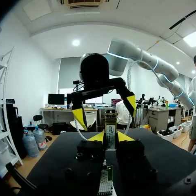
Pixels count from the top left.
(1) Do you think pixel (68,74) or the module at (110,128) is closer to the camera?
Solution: Looks like the module at (110,128).
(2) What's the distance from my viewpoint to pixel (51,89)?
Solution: The camera is 296.8 centimetres from pixel (51,89).
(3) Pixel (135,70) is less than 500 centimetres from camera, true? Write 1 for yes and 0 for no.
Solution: 1
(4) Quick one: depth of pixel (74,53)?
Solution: Roughly 264.2 centimetres.
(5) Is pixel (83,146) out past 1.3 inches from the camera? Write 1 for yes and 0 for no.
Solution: 1
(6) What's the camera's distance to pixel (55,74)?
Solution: The depth is 299.5 centimetres.
